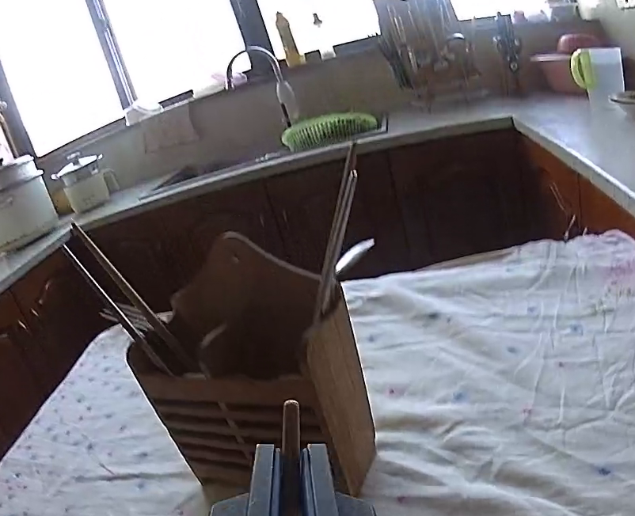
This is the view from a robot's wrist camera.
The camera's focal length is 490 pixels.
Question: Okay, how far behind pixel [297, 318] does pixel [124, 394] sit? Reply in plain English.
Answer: The depth of pixel [124, 394] exceeds that of pixel [297, 318] by 0.20 m.

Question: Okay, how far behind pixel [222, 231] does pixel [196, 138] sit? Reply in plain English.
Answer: The depth of pixel [196, 138] exceeds that of pixel [222, 231] by 0.43 m.

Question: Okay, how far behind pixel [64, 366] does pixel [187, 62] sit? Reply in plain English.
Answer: The depth of pixel [187, 62] exceeds that of pixel [64, 366] by 0.62 m.

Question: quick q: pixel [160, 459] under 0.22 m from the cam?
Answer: no

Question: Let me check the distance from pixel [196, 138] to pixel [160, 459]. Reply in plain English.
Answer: The segment joining pixel [196, 138] and pixel [160, 459] has a length of 1.64 m.

